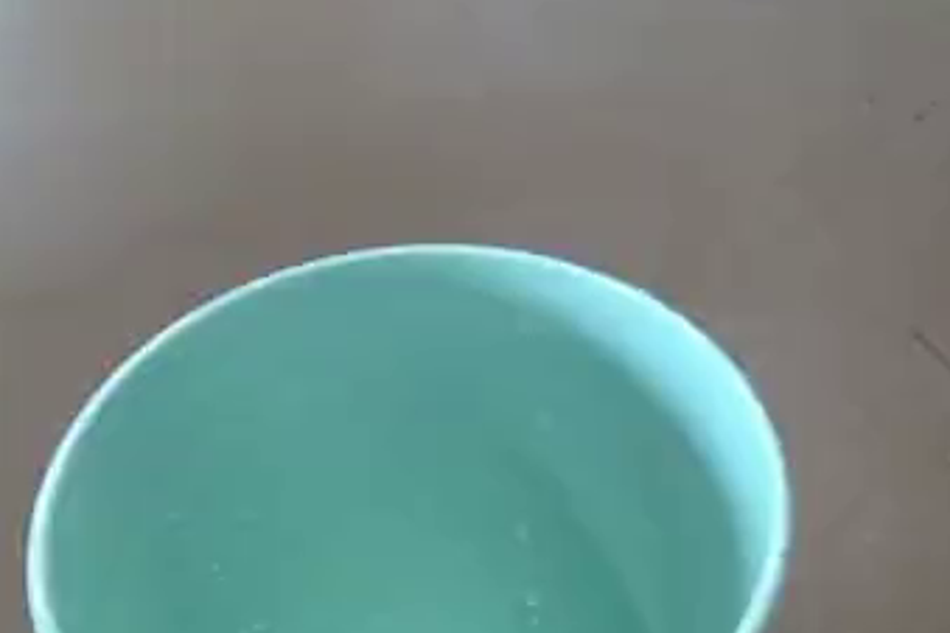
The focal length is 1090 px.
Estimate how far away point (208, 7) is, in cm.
41.5
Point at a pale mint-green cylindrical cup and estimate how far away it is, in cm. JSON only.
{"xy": [410, 541], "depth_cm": 15.7}
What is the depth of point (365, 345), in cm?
14.2
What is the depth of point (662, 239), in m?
0.28
